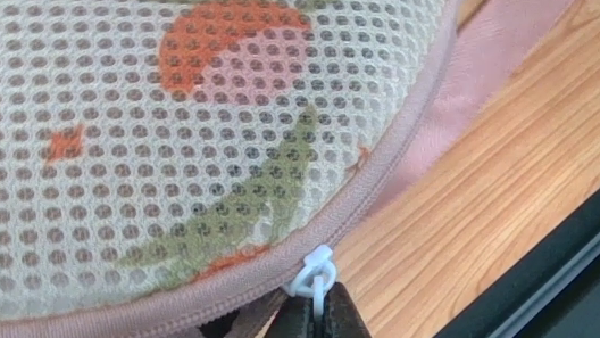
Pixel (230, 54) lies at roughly 12.4 cm from the camera.
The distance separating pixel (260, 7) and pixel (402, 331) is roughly 13.2 cm.
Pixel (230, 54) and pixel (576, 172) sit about 16.6 cm from each other.
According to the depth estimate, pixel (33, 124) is 11.3 cm from the camera.
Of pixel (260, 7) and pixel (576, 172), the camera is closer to pixel (260, 7).
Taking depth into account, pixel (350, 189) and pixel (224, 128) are 2.3 cm apart.
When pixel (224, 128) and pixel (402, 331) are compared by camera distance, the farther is pixel (402, 331).
